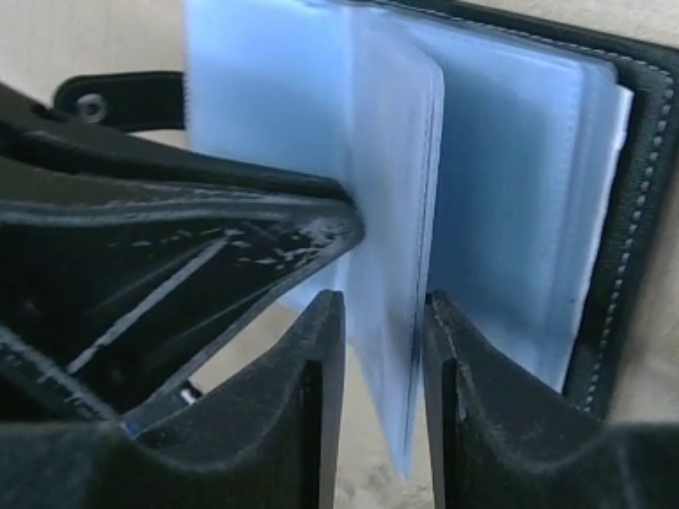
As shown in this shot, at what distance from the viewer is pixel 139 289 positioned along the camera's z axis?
0.558ft

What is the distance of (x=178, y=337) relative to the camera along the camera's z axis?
0.591 feet

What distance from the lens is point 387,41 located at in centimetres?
15.0

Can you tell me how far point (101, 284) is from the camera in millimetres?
167

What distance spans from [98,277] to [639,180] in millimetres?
120

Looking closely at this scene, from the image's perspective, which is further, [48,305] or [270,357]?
[48,305]

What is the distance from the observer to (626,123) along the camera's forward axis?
12.4 cm

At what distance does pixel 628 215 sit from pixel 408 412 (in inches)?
2.63

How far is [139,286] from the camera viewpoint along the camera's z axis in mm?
170

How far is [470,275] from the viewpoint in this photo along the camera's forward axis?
0.517 ft

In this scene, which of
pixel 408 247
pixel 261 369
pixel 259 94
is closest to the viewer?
pixel 261 369

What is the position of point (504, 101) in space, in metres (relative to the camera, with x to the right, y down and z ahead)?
(0.033, -0.031, 0.137)

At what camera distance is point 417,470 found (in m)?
0.214

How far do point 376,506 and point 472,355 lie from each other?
0.153 meters

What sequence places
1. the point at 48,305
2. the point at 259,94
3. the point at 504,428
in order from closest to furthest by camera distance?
1. the point at 504,428
2. the point at 48,305
3. the point at 259,94

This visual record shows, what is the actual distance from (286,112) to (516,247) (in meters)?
0.082

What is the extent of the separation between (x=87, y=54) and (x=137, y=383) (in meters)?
0.188

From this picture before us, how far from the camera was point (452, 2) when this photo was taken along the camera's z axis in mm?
154

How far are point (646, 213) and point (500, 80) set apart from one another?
0.038 m

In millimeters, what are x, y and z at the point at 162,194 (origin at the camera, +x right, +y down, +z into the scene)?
(-40, -14, 162)

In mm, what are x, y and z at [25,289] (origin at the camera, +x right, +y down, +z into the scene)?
(-70, 8, 161)

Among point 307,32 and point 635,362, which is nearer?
point 635,362

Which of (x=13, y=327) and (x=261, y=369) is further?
(x=13, y=327)
